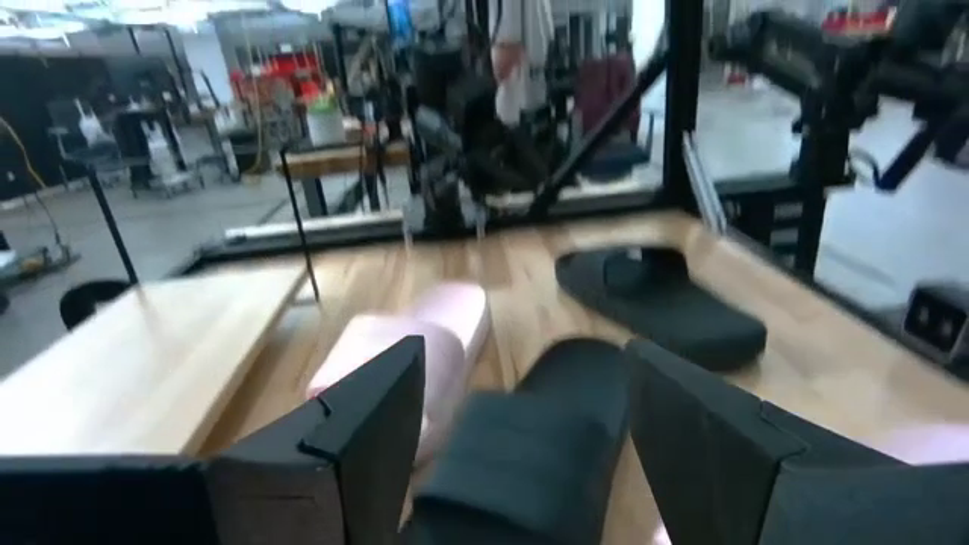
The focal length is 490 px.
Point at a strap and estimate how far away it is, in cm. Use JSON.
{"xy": [523, 462], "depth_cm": 24.5}
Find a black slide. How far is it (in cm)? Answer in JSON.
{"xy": [630, 282], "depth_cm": 47.3}
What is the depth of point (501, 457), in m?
0.250
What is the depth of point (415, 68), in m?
0.646
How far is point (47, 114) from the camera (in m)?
3.861
